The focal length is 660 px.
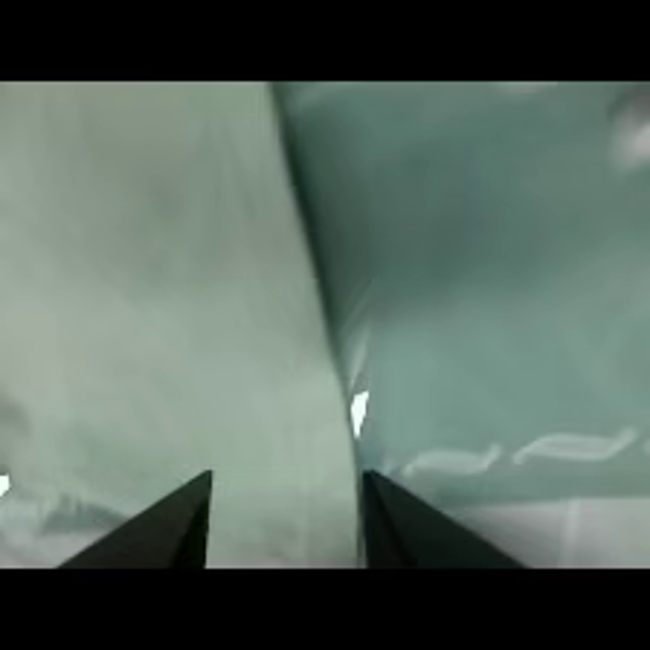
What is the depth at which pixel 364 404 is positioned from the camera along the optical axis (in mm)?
223

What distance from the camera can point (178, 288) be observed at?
229 millimetres

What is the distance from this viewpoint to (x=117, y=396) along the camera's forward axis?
27.7cm

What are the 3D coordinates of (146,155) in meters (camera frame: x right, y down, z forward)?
(-0.041, -0.063, 0.203)

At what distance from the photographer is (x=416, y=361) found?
0.670 feet

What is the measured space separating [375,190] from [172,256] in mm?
76

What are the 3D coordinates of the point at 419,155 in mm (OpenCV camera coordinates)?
(35, -52, 168)

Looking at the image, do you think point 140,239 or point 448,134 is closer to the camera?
point 448,134

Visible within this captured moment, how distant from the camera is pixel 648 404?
0.181m

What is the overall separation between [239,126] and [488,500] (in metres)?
0.144

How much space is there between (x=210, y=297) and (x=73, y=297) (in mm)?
62

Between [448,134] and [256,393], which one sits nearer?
[448,134]

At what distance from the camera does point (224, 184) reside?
0.197m

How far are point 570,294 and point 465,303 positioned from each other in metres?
0.027

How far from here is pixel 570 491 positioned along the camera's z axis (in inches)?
8.20

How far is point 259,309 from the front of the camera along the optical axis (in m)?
0.219

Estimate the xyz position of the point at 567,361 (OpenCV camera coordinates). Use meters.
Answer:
(0.078, 0.000, 0.183)

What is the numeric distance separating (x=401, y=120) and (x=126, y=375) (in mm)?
152

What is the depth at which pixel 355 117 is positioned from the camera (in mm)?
169

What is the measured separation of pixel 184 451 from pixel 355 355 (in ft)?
0.331
